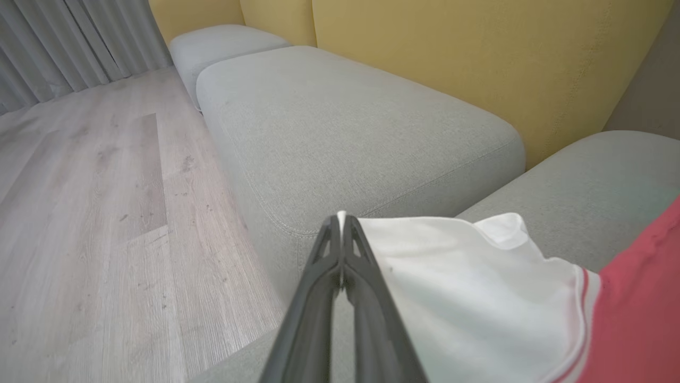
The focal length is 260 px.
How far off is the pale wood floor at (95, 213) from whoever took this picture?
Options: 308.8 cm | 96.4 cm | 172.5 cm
96.4 cm
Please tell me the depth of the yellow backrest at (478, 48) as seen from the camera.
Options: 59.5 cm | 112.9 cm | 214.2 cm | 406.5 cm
59.5 cm
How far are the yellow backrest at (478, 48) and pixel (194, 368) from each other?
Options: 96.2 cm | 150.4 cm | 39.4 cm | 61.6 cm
96.2 cm
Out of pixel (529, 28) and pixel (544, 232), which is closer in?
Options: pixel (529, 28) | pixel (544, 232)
pixel (544, 232)
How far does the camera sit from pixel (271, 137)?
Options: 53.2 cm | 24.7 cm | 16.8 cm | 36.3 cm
53.2 cm
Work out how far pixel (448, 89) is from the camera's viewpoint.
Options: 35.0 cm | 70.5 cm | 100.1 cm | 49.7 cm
70.5 cm
